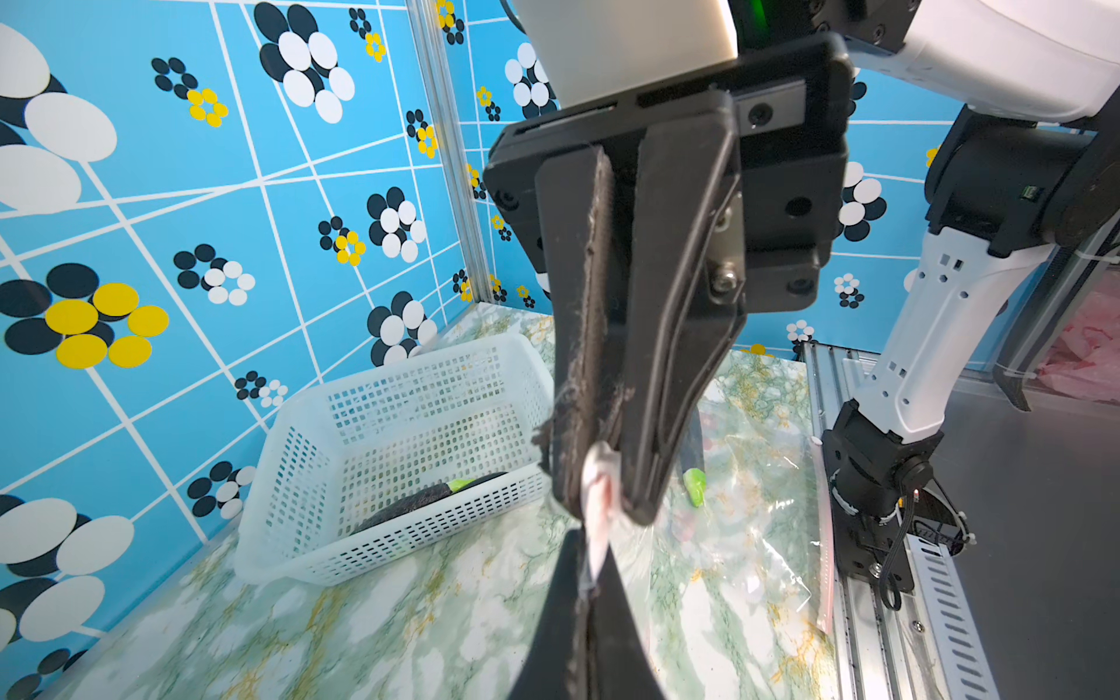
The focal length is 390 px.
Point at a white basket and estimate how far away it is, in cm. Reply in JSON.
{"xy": [433, 419], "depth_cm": 63.8}
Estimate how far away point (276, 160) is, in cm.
53.5
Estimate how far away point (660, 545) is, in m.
0.47
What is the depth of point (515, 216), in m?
0.13
